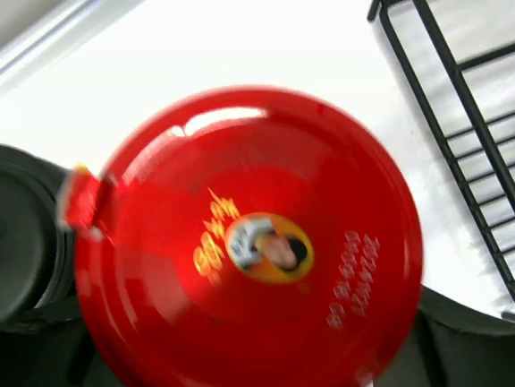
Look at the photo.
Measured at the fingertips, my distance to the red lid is 7.6 centimeters.
